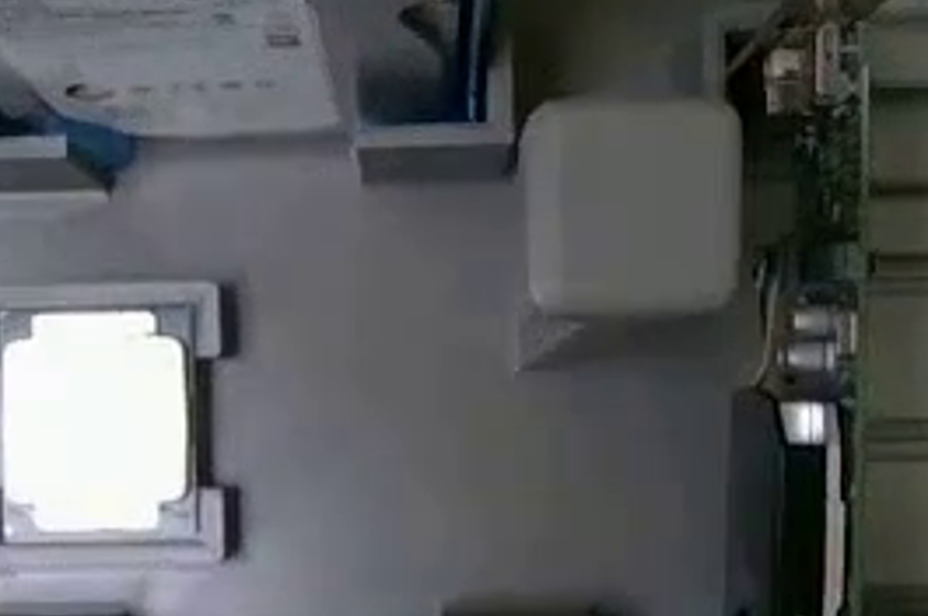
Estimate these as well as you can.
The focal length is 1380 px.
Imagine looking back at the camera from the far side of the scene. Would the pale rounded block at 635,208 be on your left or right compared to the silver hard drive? left
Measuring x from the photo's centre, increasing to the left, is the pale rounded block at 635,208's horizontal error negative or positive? negative
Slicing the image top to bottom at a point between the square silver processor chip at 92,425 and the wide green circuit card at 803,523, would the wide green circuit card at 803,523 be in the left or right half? right
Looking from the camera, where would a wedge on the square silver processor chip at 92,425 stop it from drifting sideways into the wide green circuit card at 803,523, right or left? right
